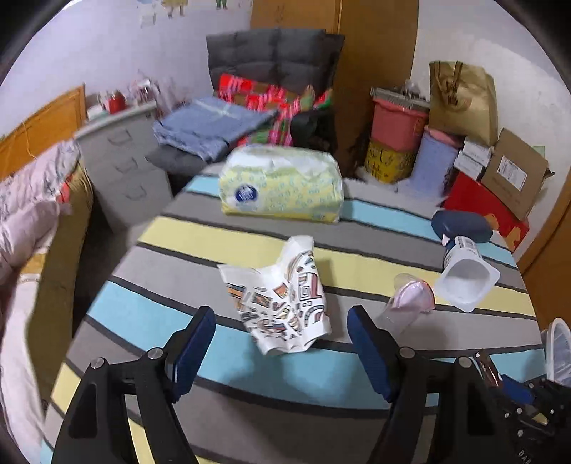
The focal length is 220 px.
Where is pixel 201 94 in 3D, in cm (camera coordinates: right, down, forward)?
(-44.3, -84.9, 90.8)

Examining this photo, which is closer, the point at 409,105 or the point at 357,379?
the point at 357,379

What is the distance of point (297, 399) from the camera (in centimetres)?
12.0

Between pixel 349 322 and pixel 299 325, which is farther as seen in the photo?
pixel 299 325

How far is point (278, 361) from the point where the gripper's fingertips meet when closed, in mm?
43

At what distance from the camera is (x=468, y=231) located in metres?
0.23

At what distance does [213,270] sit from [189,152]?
1.320ft

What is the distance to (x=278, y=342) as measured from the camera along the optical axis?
0.13m

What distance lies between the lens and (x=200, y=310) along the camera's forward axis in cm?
10.1

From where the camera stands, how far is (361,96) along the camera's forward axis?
2.337 ft

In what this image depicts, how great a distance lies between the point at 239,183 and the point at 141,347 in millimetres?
177

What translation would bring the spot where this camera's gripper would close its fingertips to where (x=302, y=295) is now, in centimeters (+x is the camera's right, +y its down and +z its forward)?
(1.3, -0.6, 0.8)

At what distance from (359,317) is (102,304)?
0.695 ft

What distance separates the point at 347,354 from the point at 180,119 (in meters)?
0.73

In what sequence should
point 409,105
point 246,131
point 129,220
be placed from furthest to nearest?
point 129,220, point 409,105, point 246,131

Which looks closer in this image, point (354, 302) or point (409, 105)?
point (354, 302)

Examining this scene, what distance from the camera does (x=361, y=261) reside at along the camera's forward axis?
20.9 cm

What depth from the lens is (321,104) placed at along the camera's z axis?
49.7 cm

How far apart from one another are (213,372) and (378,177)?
1007 mm

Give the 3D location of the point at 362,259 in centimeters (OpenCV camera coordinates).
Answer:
(8.0, 0.9, 21.1)

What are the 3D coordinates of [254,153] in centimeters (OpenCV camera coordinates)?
(-3.1, -10.6, 22.2)

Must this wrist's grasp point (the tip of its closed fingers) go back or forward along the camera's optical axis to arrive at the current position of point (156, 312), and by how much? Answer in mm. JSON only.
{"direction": "forward", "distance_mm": 23}

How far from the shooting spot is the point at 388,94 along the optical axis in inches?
25.33

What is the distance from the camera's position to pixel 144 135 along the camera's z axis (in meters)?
0.68

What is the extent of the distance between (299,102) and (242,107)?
0.20m

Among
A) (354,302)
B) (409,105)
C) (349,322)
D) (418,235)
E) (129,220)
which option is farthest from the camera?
(129,220)

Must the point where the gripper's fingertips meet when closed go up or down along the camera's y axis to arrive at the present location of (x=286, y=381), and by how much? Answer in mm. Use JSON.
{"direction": "down", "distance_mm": 53}
